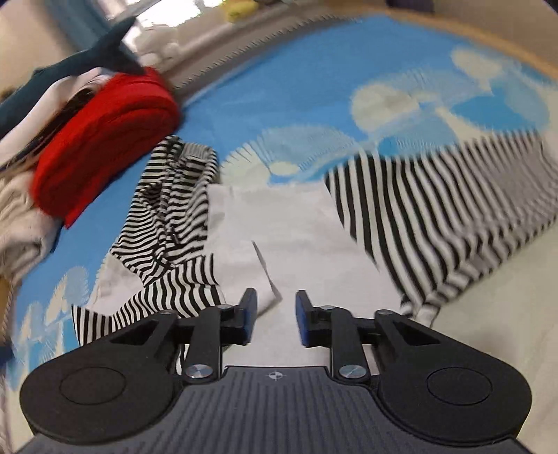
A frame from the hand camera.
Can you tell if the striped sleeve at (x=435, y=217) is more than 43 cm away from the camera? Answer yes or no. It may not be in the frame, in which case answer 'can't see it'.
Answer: no
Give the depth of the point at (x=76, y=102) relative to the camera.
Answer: That's 57 cm.
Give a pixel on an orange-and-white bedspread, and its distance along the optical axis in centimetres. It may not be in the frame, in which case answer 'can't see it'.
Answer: can't see it
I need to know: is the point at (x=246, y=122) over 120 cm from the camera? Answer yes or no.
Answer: no
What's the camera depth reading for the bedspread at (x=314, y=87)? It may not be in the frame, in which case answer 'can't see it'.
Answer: That's 52 cm.
